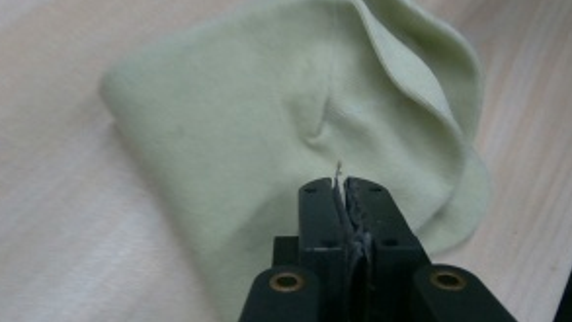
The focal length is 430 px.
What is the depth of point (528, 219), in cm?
14.6
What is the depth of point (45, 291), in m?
0.104
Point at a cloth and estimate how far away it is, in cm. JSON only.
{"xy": [323, 80], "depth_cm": 11.3}
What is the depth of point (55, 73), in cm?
13.1
